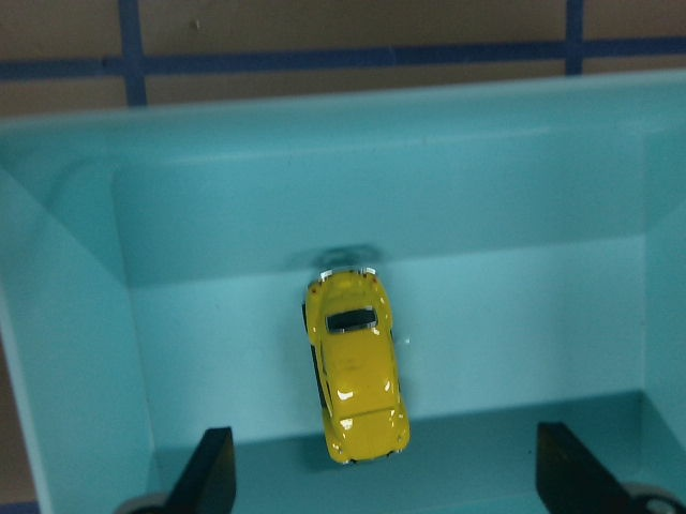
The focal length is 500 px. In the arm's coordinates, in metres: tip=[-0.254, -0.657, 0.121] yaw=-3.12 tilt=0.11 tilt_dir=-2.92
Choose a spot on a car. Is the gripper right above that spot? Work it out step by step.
Car: at (346, 307)
Going straight down, the gripper lands at: (352, 361)
Offset right in the picture ≈ -0.002 m
Offset up in the picture ≈ 0.026 m
Picture right, in the arm's axes = (cos(yaw), sin(yaw)) = (cos(-3.12), sin(-3.12)) = (-1.000, -0.022)
Picture up, in the arm's axes = (-sin(yaw), cos(yaw)) = (0.022, -1.000)
Move = offset right * picture right + offset up * picture up = -0.002 * (-1.000, -0.022) + 0.026 * (0.022, -1.000) = (0.003, -0.026) m
Goal = tip + move = (-0.254, -0.657) + (0.003, -0.026) = (-0.251, -0.683) m
Distance to move = sqrt(0.003^2 + (-0.026)^2) = 0.026 m
Lined up (within 0.02 m)? 0.026 >= 0.02, so no
